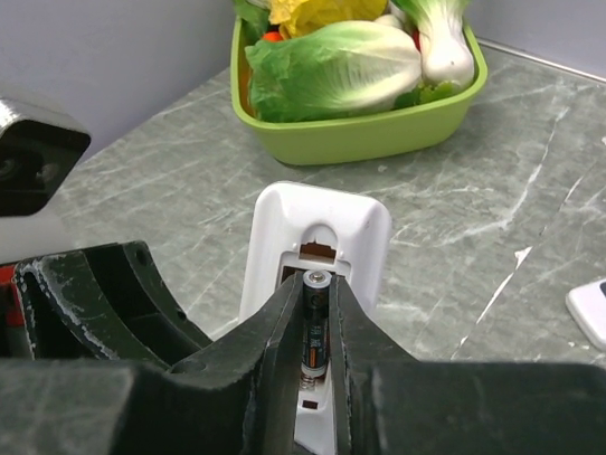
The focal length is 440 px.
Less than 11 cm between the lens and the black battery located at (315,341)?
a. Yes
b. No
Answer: b. No
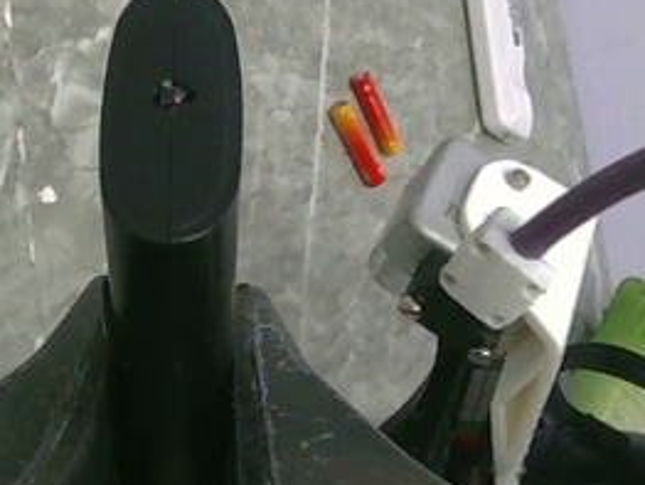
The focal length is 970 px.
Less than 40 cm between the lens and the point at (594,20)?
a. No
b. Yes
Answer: a. No
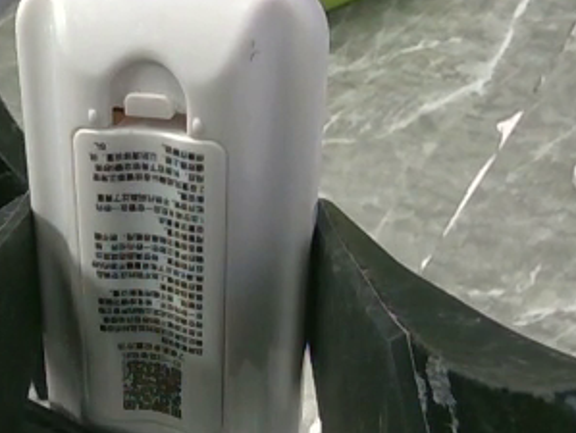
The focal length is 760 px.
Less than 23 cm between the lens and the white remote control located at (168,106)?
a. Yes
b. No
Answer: a. Yes
